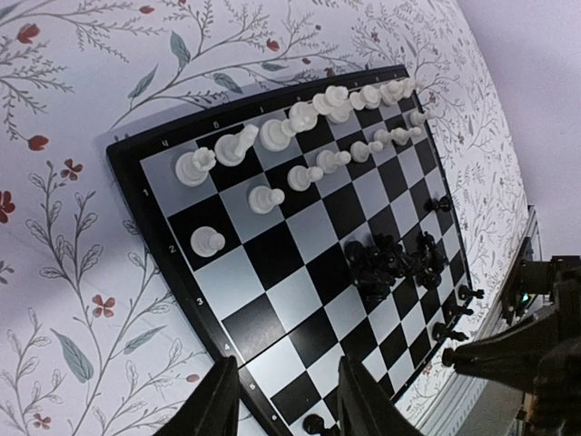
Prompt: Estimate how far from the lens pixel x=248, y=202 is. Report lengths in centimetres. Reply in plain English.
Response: The photo places pixel x=248, y=202 at a depth of 17.4 cm.

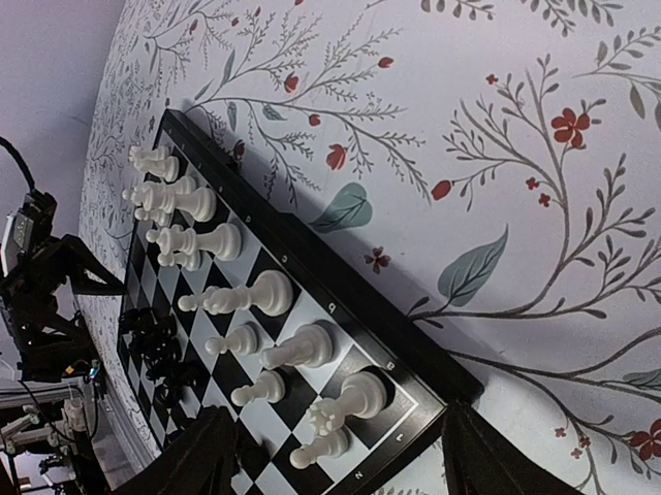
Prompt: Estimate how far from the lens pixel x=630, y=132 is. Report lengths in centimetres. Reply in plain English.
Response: The photo places pixel x=630, y=132 at a depth of 7.7 cm.

